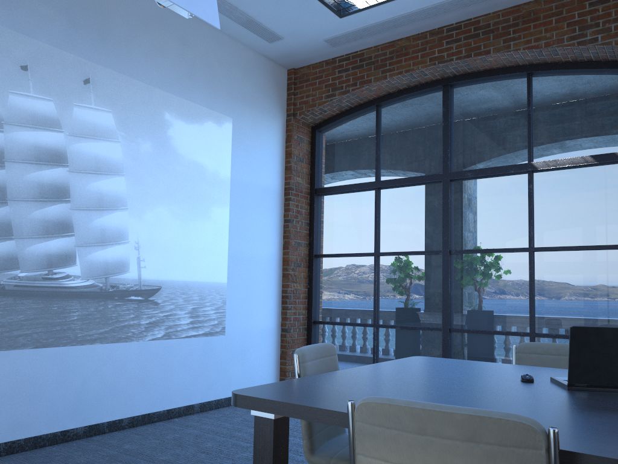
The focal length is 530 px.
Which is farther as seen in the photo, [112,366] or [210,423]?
[210,423]

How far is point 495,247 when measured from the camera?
18.1 ft

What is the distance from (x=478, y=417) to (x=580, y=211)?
4.40m

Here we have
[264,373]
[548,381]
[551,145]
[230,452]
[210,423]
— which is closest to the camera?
[548,381]

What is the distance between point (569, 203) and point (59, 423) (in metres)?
4.90

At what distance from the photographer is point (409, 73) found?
5767 mm

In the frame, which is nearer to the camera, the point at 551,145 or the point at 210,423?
the point at 210,423

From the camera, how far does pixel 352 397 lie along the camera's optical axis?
2.05 metres

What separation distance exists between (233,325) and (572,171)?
375 cm

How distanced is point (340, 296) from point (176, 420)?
2.47m

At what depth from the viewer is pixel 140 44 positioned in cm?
491

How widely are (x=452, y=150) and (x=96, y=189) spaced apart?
3.67m

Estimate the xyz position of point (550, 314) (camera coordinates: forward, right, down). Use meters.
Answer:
(5.15, 2.33, 0.59)

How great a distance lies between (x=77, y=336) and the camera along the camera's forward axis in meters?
4.33

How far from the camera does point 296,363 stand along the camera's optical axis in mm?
2727

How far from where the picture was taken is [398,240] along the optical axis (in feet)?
20.2

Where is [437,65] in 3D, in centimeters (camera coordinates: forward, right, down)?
(557, 134, -195)

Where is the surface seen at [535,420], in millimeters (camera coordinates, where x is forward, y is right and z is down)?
(1289, 546, 403)

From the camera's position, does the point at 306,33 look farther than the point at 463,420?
Yes

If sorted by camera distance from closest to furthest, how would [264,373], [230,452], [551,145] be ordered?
[230,452] < [551,145] < [264,373]

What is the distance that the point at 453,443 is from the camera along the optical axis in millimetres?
1353

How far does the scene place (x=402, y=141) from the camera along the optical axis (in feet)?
20.4

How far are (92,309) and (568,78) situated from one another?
16.1ft
